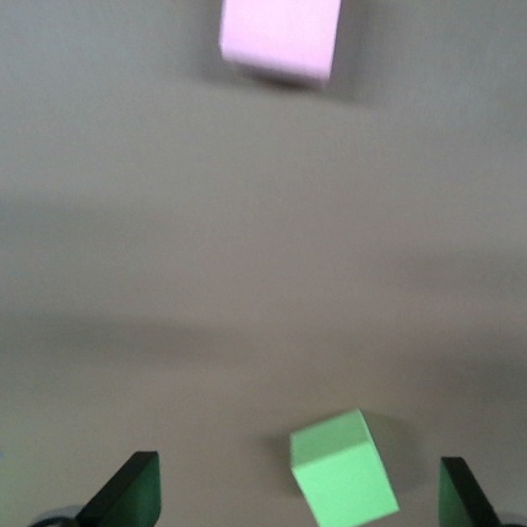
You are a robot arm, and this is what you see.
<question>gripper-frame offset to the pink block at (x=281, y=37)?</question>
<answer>left by 15 mm / up by 189 mm / forward by 94 mm</answer>
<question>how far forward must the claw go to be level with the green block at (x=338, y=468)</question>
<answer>166 mm</answer>
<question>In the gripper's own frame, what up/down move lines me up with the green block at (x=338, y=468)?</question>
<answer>down by 73 mm</answer>
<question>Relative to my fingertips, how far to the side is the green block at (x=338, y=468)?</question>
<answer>right by 16 mm</answer>
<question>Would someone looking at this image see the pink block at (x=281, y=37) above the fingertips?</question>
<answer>yes</answer>
